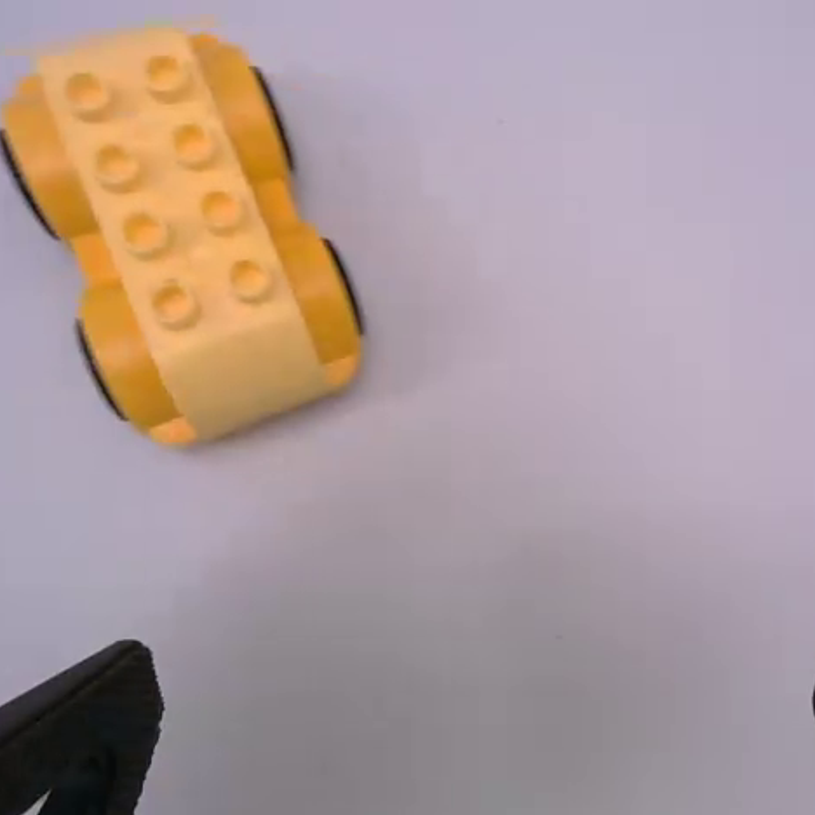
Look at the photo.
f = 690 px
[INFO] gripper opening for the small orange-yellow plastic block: 3 cm
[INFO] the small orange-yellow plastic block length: 9 cm
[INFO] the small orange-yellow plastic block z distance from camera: 14 cm
